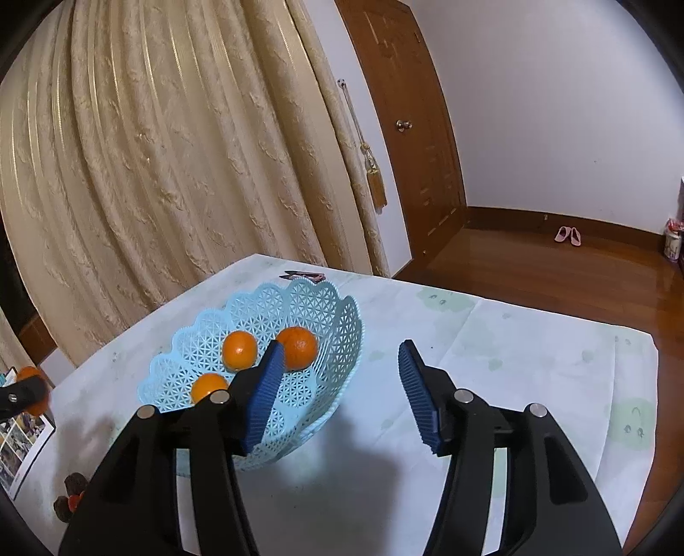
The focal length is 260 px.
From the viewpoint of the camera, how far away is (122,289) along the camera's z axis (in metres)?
0.565

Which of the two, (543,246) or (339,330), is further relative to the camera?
(543,246)

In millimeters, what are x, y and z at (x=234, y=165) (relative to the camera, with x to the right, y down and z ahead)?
(-304, -332, 668)

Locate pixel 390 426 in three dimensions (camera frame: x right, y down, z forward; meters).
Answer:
(0.035, 0.099, 0.157)

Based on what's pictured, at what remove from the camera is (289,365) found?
219mm

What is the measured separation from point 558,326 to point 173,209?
2.481 ft

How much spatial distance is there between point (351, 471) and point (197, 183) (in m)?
0.802

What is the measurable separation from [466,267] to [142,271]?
1741 millimetres

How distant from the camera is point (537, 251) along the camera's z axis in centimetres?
150.1

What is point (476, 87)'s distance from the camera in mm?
1437

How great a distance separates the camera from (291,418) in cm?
18.3

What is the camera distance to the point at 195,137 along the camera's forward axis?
620 millimetres

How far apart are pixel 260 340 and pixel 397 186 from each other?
131.3 centimetres

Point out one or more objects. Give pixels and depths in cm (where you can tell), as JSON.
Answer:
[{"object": "wooden door", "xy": [411, 128], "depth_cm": 139.9}, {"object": "large orange", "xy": [25, 374]}, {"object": "small oranges", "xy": [240, 350], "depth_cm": 23.7}]

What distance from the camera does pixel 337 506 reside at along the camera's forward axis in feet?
0.374

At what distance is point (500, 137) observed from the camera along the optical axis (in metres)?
1.553

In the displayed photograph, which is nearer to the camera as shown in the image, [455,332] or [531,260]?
[455,332]
